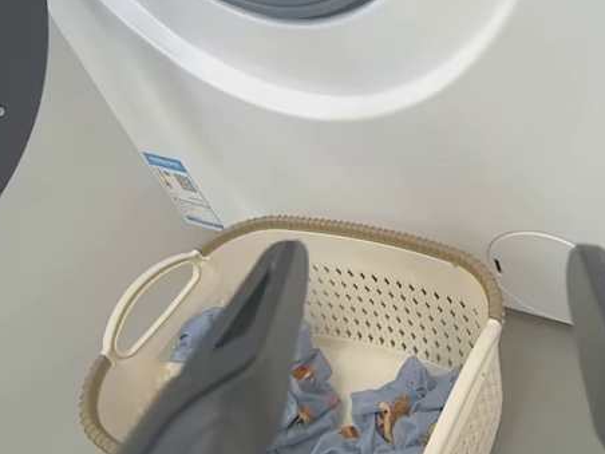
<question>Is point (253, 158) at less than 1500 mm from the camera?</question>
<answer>yes</answer>
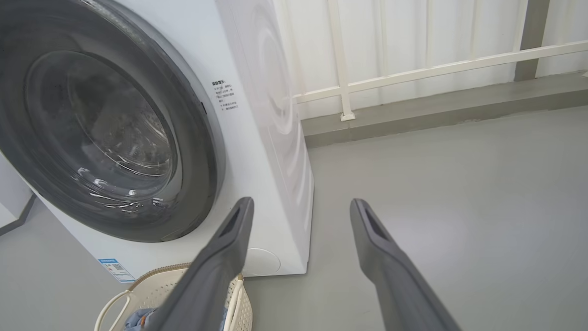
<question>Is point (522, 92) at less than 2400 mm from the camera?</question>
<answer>yes</answer>
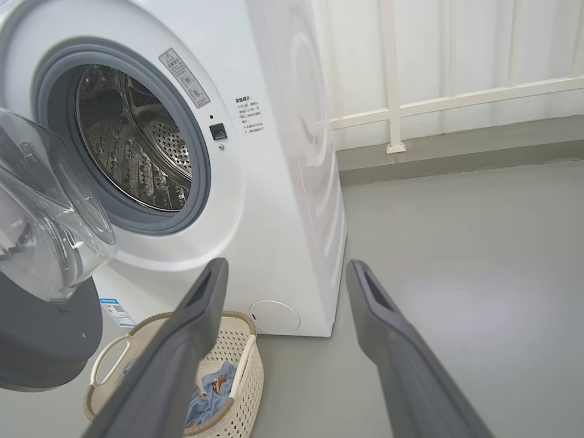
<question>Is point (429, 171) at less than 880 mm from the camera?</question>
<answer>no</answer>
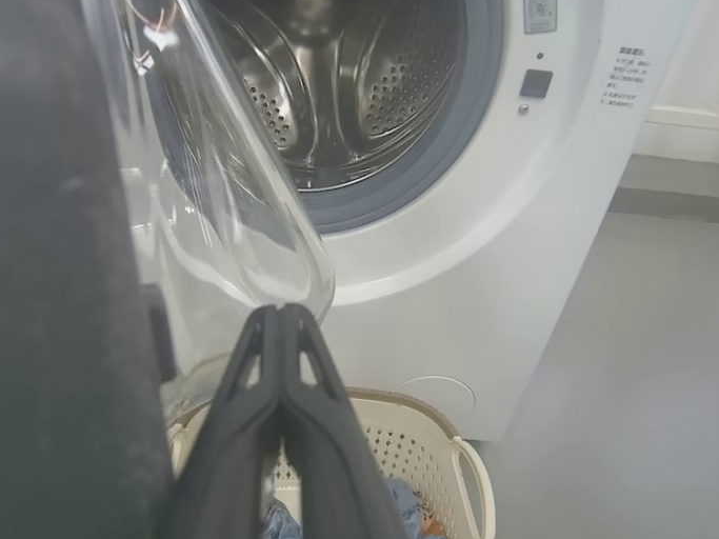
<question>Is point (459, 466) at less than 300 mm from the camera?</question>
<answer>no</answer>
